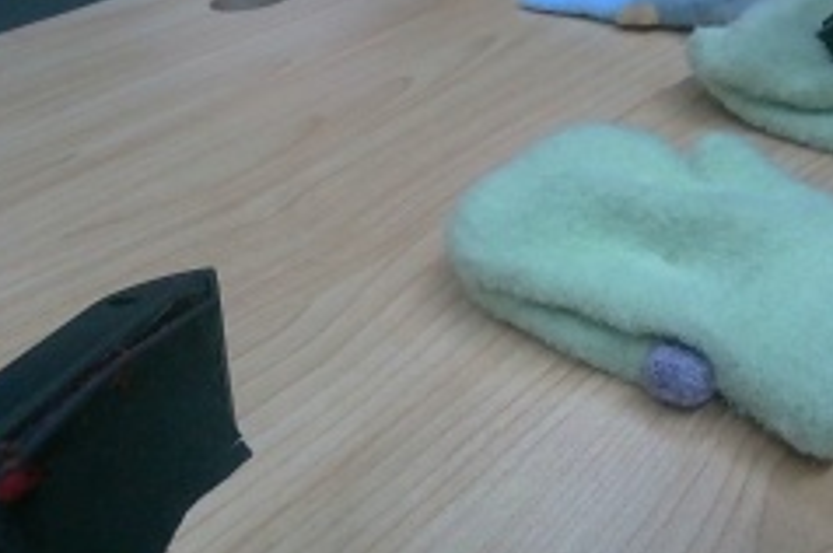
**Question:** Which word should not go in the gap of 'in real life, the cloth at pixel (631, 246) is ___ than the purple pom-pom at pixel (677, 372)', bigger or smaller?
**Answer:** smaller

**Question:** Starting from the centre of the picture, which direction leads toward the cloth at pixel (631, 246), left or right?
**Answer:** right

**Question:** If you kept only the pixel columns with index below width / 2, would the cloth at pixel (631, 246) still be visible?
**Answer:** no

